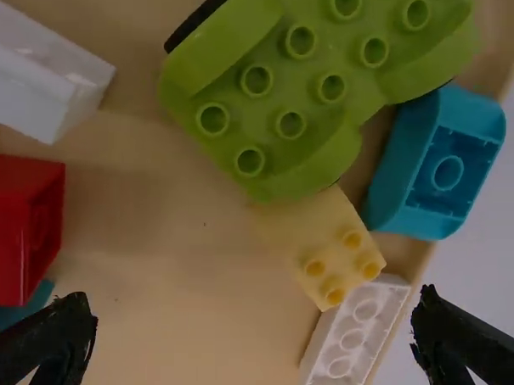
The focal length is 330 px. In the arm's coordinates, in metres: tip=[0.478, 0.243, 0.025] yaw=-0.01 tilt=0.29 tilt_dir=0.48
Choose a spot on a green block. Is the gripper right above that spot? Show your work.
Green block: at (297, 92)
Where the gripper would land: (224, 248)
Offset right in the picture ≈ 0.019 m
Offset up in the picture ≈ 0.060 m
Picture right, in the arm's axes = (cos(yaw), sin(yaw)) = (cos(-0.01), sin(-0.01)) = (1.000, -0.010)
Picture up, in the arm's axes = (-sin(yaw), cos(yaw)) = (0.010, 1.000)
Move = offset right × picture right + offset up × picture up = 0.019 × (1.000, -0.010) + 0.060 × (0.010, 1.000) = (0.020, 0.060) m
Goal = tip + move = (0.478, 0.243) + (0.020, 0.060) = (0.498, 0.303) m
Length of the move = √(0.020² + 0.060²) = 0.063 m
Lined up (within 0.02 m)? 0.063 ≥ 0.02, so no
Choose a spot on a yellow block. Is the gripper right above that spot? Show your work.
Yellow block: at (327, 256)
Where the gripper would land: (224, 248)
Offset right in the picture ≈ 0.033 m
Offset up in the picture ≈ 0.003 m
Picture right, in the arm's axes = (cos(yaw), sin(yaw)) = (cos(-0.01), sin(-0.01)) = (1.000, -0.010)
Picture up, in the arm's axes = (-sin(yaw), cos(yaw)) = (0.010, 1.000)
Move = offset right × picture right + offset up × picture up = 0.033 × (1.000, -0.010) + 0.003 × (0.010, 1.000) = (0.033, 0.003) m
Goal = tip + move = (0.478, 0.243) + (0.033, 0.003) = (0.511, 0.246) m
Length of the move = √(0.033² + 0.003²) = 0.033 m
Lined up (within 0.02 m)? 0.033 ≥ 0.02, so no
